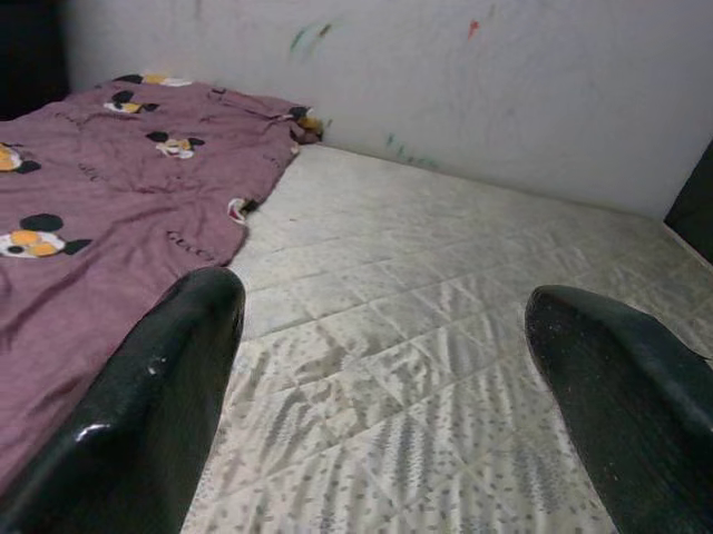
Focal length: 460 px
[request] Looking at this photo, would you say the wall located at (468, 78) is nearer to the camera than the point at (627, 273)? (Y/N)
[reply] N
